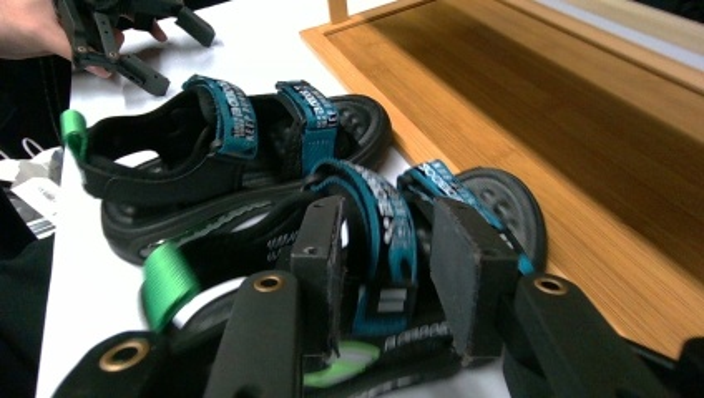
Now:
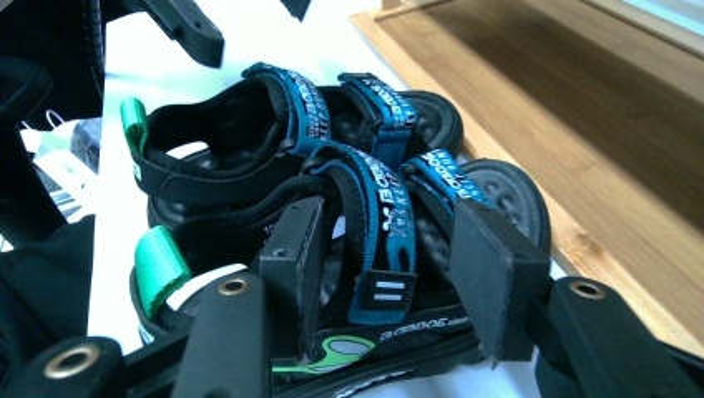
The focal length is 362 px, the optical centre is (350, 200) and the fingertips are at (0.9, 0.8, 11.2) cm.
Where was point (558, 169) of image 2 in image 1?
[481, 158]
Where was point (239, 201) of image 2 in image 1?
[183, 200]
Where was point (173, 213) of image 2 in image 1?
[123, 215]
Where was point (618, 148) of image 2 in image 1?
[535, 136]
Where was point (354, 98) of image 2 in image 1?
[286, 103]
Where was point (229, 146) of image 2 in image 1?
[178, 154]
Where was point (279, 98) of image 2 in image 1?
[208, 104]
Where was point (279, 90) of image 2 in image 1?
[209, 97]
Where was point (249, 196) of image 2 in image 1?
[192, 195]
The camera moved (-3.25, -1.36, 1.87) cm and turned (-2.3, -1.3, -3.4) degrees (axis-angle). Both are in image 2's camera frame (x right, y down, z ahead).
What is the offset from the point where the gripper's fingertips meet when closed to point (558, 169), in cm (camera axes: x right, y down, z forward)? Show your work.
In image 1: (481, 158)
Lens distortion: small
With the camera's turn undone = (481, 158) rotated by (2.3, 1.3, 3.4) degrees = (494, 151)
Shift in x = 494 - 558 = -64 px
Pixels from centre = 494 - 350 = 144 px
Depth = (focal length · move right - pixels from centre · move ahead) / shift = (362 · (-3.25) - 144 · 1.87) / (-64) = (-1176.5 - 269.28) / (-64) = -1445.78 / (-64) = 22.6 cm
Right of the camera ≈ 13.1 cm
Down from the camera ≈ -1.9 cm
From the fingertips = (right, down, depth) - fingertips = (13.1, -1.9, 22.6) - (0.9, 0.8, 11.2) = (12.2, -2.7, 11.4) cm
Would closing now pinch that exact spot? no
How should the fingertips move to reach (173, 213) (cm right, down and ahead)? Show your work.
In image 1: (123, 215)
Lens distortion: small
With the camera's turn undone = (123, 215) rotated by (2.3, 1.3, 3.4) degrees = (134, 187)
Shift in x = 134 - 173 = -39 px
Pixels from centre = 134 - 350 = -216 px
Depth = (focal length · move right - pixels from centre · move ahead) / shift = (362 · (-3.25) - (-216) · 1.87) / (-39) = (-1176.5 - (-403.92)) / (-39) = -772.58 / (-39) = 19.8 cm
Right of the camera = (x - centre x) · depth / focal length = (173 - 350) · 19.8 / 362 = -9.7 cm
Down from the camera = (y - centre y) · depth / focal length = (213 - 200) · 19.8 / 362 = 0.7 cm
From the fingertips = (right, down, depth) - fingertips = (-9.7, 0.7, 19.8) - (0.9, 0.8, 11.2) = (-10.6, -0.1, 8.6) cm
Would closing now pinch that exact spot? no
